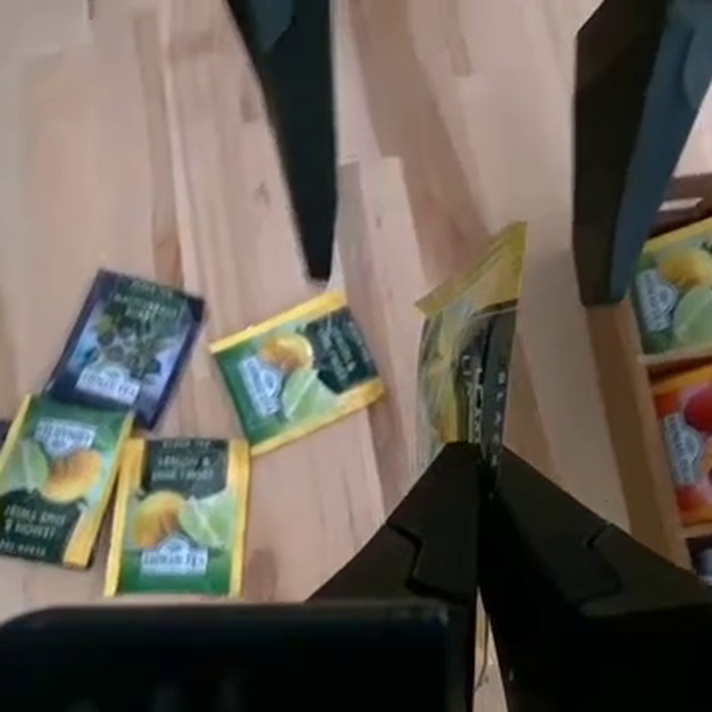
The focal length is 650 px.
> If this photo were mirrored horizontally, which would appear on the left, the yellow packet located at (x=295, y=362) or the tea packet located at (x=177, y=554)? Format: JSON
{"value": "the yellow packet"}
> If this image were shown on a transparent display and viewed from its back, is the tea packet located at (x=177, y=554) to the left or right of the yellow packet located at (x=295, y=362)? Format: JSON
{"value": "right"}
